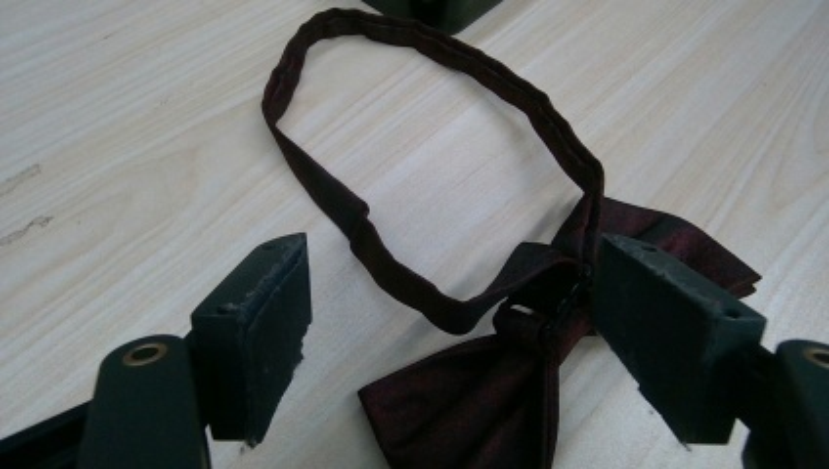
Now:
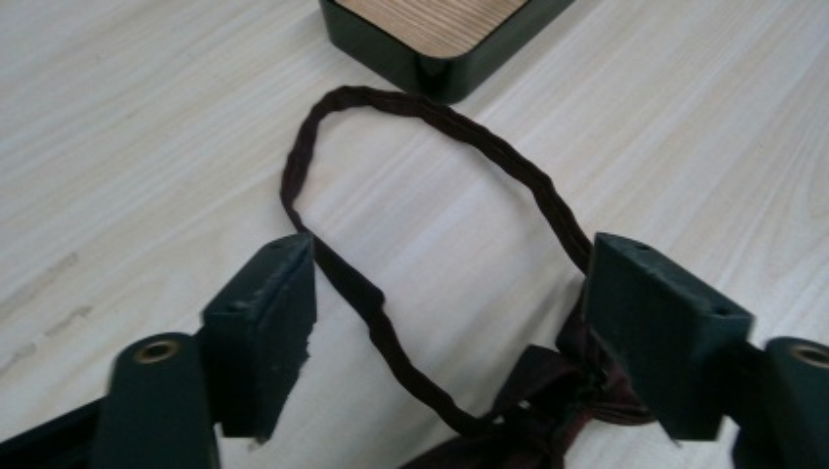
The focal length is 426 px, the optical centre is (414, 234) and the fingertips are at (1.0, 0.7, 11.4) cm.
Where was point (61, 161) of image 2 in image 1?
[29, 76]
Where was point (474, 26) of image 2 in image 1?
out of view
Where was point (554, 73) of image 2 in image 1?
[553, 11]
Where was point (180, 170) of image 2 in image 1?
[158, 89]
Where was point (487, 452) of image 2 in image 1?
[475, 363]
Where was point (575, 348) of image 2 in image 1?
[572, 250]
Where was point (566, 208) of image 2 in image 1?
[564, 121]
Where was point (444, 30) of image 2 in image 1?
out of view
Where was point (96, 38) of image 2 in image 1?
out of view
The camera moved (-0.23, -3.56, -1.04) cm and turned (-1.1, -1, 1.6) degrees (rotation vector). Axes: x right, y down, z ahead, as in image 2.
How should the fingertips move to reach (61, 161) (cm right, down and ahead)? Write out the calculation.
In image 1: (29, 76)
Lens distortion: small
With the camera's turn undone = (29, 76) rotated by (1.1, 1, -1.6) degrees = (35, 80)
Shift in y = 80 - 161 = -81 px
Pixels from centre = 80 - 234 = -154 px
Depth = (focal length * move down - pixels from centre * move ahead) / shift = (426 * (-3.56) - (-154) * (-1.04)) / (-81) = (-1516.56 - 160.16) / (-81) = -1676.72 / (-81) = 20.7 cm
Right of the camera ≈ -17.4 cm
Down from the camera ≈ -3.6 cm
From the fingertips = (right, down, depth) - fingertips = (-17.4, -3.6, 20.7) - (1.0, 0.7, 11.4) = (-18.4, -4.3, 9.3) cm
Between the fingers? no
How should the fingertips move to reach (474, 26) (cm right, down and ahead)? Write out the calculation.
In image 1: out of view, so can't triangulate
Depth ≈ 22.8 cm
Right of the camera ≈ 3.2 cm
Down from the camera ≈ -11.3 cm
From the fingertips = (right, down, depth) - fingertips = (3.2, -11.3, 22.8) - (1.0, 0.7, 11.4) = (2.2, -12.0, 11.4) cm
Between the fingers? no
